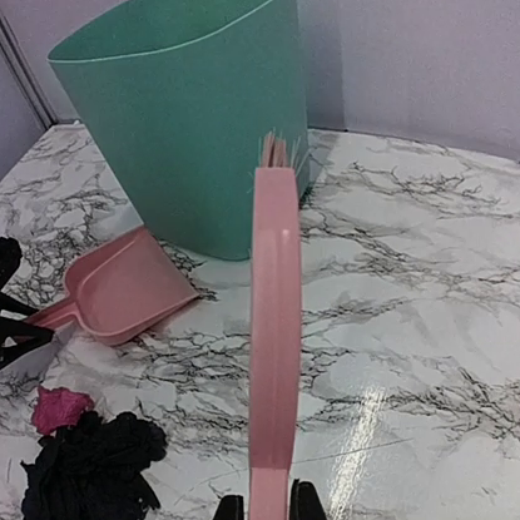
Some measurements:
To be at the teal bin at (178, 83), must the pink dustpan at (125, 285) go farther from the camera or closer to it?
closer
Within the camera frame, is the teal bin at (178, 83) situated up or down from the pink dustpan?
up
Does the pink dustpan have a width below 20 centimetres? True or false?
true
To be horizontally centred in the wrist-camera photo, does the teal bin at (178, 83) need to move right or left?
right
